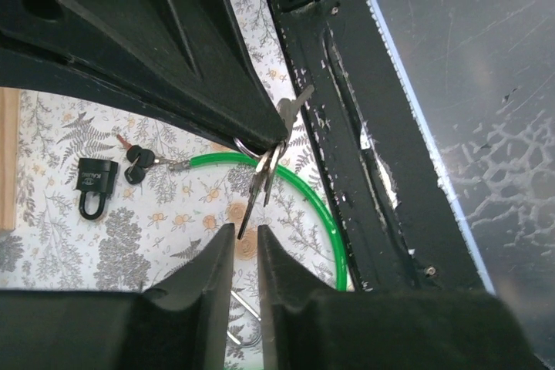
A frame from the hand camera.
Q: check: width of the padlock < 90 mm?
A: Yes.
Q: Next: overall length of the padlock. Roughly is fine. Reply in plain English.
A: Measured along its longest side, the padlock is about 87 mm.
